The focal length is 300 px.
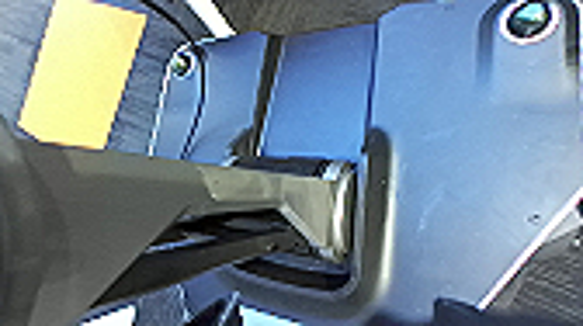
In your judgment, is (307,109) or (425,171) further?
(307,109)

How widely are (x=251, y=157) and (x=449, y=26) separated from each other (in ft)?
1.050

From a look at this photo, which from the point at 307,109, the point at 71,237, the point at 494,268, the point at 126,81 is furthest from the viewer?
the point at 126,81

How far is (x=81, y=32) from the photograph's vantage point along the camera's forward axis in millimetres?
1123

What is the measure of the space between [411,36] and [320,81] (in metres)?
0.151

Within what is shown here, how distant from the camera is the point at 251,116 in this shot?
0.514m

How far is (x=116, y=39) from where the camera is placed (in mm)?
1055

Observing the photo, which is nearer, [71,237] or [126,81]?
[71,237]

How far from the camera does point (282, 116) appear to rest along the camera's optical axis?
52.3 cm

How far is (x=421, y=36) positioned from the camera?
0.419 metres

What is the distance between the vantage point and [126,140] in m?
1.036

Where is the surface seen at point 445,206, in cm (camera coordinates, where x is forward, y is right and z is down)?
(36.6, 19.7, 4.9)

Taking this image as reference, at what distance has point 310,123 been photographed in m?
0.496

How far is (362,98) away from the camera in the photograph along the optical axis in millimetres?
474

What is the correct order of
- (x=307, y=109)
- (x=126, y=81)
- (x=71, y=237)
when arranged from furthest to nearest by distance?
(x=126, y=81)
(x=307, y=109)
(x=71, y=237)

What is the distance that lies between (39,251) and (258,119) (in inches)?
17.03

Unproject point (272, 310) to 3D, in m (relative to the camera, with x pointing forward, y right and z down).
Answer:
(0.430, -0.016, 0.206)

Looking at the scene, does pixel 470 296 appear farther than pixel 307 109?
No

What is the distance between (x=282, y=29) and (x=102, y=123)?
2.364 ft

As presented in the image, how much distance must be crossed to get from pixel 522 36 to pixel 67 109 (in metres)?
1.331

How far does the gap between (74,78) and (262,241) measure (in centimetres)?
121.1

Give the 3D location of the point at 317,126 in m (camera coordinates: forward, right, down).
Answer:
(0.489, 0.055, -0.063)

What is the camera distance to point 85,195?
0.389 ft
